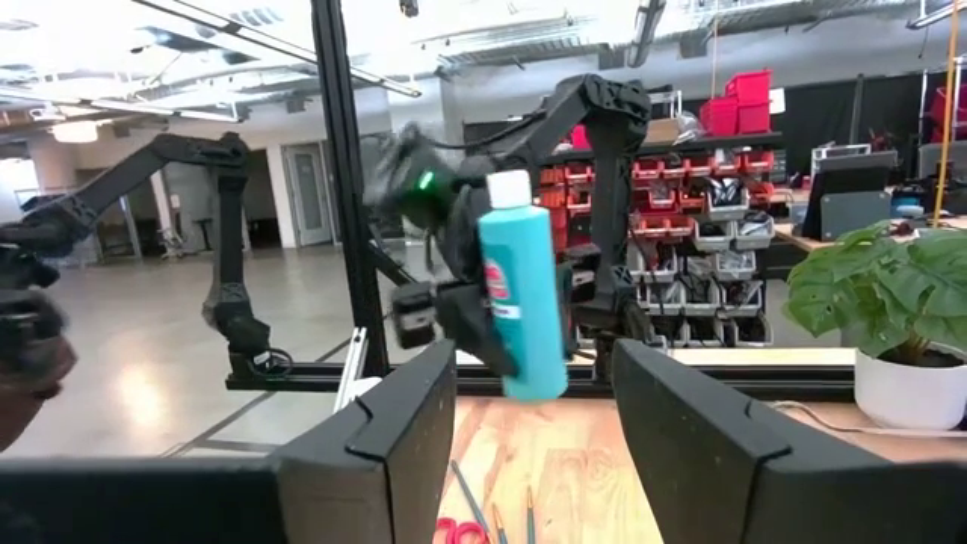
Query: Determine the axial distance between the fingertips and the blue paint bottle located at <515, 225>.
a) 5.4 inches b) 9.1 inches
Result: b)
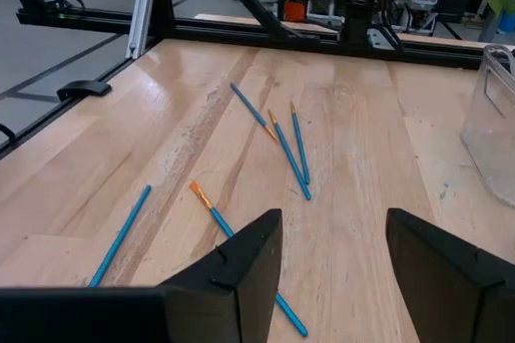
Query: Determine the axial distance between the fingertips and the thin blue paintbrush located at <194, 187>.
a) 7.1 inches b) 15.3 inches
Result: a)
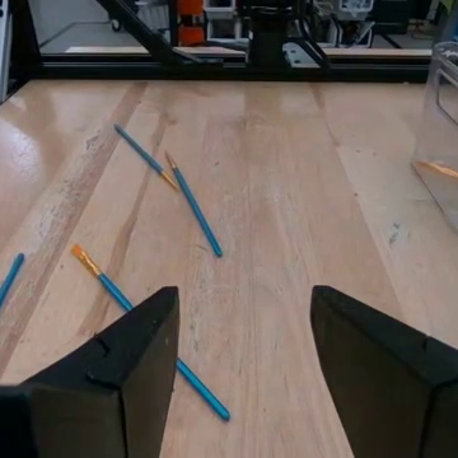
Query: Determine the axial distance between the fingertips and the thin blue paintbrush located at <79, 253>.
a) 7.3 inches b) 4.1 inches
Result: a)
